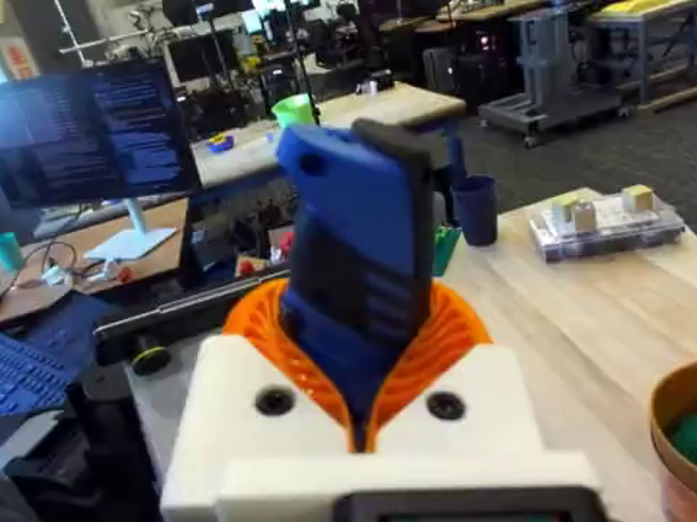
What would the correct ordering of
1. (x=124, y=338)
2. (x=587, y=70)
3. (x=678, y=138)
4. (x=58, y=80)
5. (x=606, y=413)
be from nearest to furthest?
(x=124, y=338) → (x=606, y=413) → (x=58, y=80) → (x=678, y=138) → (x=587, y=70)

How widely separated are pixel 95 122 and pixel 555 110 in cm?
358.0

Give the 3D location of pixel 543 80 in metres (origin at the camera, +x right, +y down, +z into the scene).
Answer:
(1.546, -1.437, 4.202)

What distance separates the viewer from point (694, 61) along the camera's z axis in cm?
430.3

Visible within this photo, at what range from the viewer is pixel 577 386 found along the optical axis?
586 millimetres

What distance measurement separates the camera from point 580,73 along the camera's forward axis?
4.579 meters

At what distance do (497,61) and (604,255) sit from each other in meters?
4.460

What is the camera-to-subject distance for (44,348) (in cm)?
94.5

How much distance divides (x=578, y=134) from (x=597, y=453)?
381.3 centimetres

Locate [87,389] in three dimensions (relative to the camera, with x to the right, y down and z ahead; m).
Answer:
(-0.147, 0.072, 0.298)

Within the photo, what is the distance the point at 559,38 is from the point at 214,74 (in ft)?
9.321

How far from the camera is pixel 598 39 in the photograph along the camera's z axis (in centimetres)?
433.6

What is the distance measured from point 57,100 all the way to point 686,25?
472.5 cm

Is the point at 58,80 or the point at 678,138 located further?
the point at 678,138

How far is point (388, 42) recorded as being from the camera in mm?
5258

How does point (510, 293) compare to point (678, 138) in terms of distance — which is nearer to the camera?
point (510, 293)

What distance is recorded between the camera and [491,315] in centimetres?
73.4

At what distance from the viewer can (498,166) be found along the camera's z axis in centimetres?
368.9

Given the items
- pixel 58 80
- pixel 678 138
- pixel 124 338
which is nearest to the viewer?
pixel 124 338

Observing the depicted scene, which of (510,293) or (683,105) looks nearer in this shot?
(510,293)

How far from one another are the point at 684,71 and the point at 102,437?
5193 mm

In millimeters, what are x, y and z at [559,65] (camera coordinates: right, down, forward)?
(1666, -1545, 4182)

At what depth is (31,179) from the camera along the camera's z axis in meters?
1.547
